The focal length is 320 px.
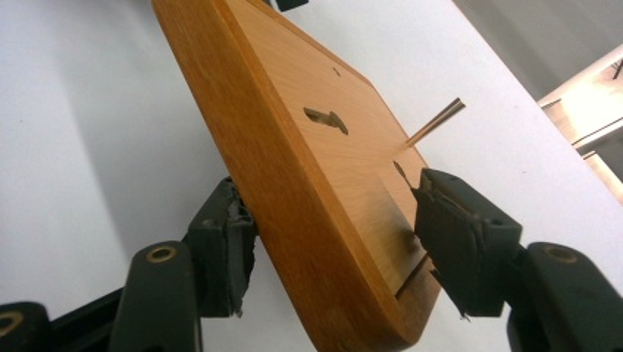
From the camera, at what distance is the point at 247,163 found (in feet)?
0.252

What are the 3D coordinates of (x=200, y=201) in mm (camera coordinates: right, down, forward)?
(-56, 13, 162)

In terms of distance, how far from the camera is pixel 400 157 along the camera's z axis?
0.614 feet

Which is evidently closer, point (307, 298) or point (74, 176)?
point (307, 298)

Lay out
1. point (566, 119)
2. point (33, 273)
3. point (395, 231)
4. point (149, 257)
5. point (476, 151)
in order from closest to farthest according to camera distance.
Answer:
point (149, 257)
point (395, 231)
point (33, 273)
point (476, 151)
point (566, 119)

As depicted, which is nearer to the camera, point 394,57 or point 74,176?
point 74,176

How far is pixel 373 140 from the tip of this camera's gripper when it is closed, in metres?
0.059

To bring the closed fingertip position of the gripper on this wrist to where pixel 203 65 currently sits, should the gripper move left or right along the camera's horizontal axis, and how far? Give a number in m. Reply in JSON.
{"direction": "left", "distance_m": 0.036}

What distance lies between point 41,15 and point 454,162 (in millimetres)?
289

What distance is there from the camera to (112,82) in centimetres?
17.1

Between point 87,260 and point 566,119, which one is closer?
point 87,260

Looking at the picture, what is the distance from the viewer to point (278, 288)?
0.158m

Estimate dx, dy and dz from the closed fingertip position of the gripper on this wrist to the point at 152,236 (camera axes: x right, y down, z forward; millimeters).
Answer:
(-81, 21, 32)

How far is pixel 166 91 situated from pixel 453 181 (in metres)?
0.161

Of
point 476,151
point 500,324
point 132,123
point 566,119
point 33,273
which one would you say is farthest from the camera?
point 566,119

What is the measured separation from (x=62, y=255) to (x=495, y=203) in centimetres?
28.4

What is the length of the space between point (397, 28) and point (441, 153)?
15.2 centimetres

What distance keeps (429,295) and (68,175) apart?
0.509 feet

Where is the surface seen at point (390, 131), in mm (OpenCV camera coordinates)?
(51, -29, 206)

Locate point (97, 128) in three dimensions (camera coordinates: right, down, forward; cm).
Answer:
(-10.5, -2.3, 15.7)

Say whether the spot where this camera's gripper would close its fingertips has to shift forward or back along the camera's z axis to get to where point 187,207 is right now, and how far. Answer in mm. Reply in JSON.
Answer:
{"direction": "forward", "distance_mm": 46}

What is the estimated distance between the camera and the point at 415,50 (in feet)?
1.063

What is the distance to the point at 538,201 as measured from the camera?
0.943ft

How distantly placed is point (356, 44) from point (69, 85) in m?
0.217

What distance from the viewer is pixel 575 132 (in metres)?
2.016

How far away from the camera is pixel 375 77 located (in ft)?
0.900

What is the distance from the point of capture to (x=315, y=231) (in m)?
0.070
